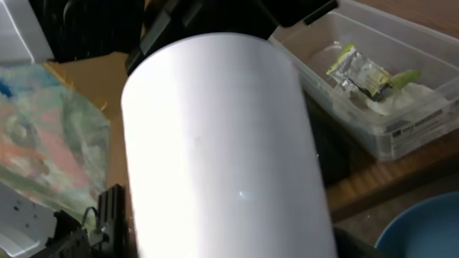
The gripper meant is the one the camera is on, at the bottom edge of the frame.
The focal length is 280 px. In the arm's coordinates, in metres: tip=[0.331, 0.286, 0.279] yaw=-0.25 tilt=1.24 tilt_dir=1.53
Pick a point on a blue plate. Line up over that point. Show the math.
Blue plate: pixel (427, 238)
Going straight down, the gripper lands at: (200, 252)
Error right in the image ≈ 0.107 m
Error up in the image ≈ 0.088 m
Image right, in the arm's axes = (cos(yaw), sin(yaw)) = (cos(-0.25), sin(-0.25)) = (0.969, -0.247)
Image up, in the arm's axes = (-sin(yaw), cos(yaw)) = (0.247, 0.969)
Move = error right * image right + error up * image up = 0.107 * (0.969, -0.247) + 0.088 * (0.247, 0.969) = (0.125, 0.059) m
New position = tip + move = (0.331, 0.286) + (0.125, 0.059) = (0.456, 0.345) m
Length of the move = sqrt(0.125^2 + 0.059^2) = 0.138 m
Already lined up (within 0.02 m)? 0.138 >= 0.02, so no
